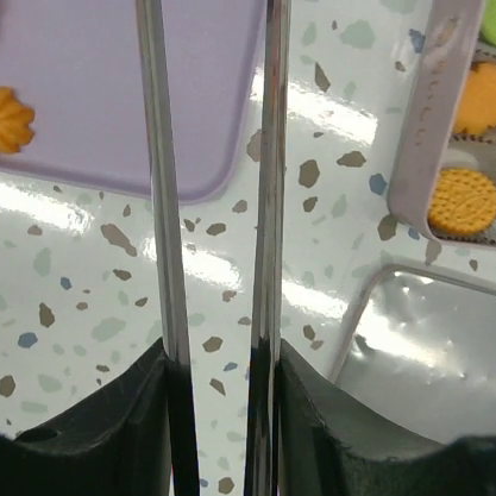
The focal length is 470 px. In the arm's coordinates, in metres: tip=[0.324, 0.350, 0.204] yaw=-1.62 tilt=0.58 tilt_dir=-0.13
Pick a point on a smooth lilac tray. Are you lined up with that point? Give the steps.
Smooth lilac tray: at (69, 56)
Where the gripper would land: (212, 239)
Offset right in the image ~ -0.088 m
Offset up in the image ~ 0.117 m
Image right, in the arm's axes = (cos(yaw), sin(yaw)) = (cos(-1.62), sin(-1.62)) = (-0.049, -0.999)
Image up, in the arm's axes = (-sin(yaw), cos(yaw)) = (0.999, -0.049)
Move = offset right * image right + offset up * image up = -0.088 * (-0.049, -0.999) + 0.117 * (0.999, -0.049) = (0.121, 0.082) m
Goal = tip + move = (0.324, 0.350) + (0.121, 0.082) = (0.445, 0.432) m
Distance to move = sqrt(0.121**2 + 0.082**2) = 0.146 m
Lined up (within 0.02 m)? 0.146 >= 0.02, so no
